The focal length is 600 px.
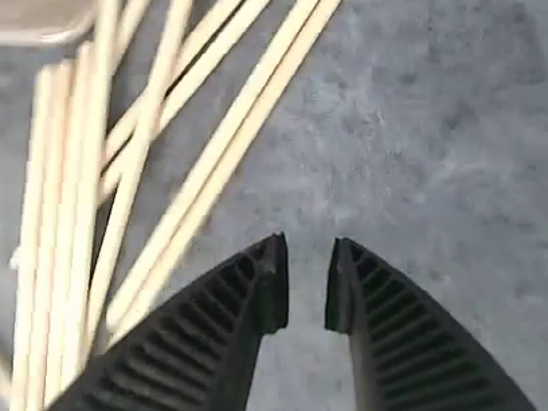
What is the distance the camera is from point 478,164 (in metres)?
0.202

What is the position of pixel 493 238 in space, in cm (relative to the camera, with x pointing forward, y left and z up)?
(20.6, -7.6, -1.2)

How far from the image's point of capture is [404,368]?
95 mm

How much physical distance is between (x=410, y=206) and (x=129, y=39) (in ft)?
0.364

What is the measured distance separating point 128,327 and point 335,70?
0.117 meters

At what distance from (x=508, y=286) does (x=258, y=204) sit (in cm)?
9.2

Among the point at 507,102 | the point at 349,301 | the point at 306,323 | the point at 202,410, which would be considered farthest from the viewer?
the point at 306,323

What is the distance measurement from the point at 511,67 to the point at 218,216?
0.113 m

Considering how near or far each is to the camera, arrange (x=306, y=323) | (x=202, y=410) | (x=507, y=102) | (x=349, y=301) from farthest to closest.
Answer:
(x=306, y=323)
(x=507, y=102)
(x=349, y=301)
(x=202, y=410)

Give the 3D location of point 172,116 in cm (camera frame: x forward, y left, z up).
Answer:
(21.0, 3.5, 3.1)

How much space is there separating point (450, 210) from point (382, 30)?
66 millimetres

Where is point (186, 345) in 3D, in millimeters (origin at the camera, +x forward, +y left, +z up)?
(101, 14, -22)

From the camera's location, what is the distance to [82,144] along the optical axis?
0.695 ft

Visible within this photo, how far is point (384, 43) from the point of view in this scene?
0.652 ft

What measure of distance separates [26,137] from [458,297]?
0.525 ft

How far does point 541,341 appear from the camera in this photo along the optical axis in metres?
0.210

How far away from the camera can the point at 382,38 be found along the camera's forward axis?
199 mm

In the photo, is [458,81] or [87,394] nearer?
[87,394]

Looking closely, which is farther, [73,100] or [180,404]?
[73,100]

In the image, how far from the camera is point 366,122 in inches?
8.04

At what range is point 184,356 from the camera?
0.098m

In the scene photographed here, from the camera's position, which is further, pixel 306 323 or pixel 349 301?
pixel 306 323

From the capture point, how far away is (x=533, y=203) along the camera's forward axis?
0.202 metres
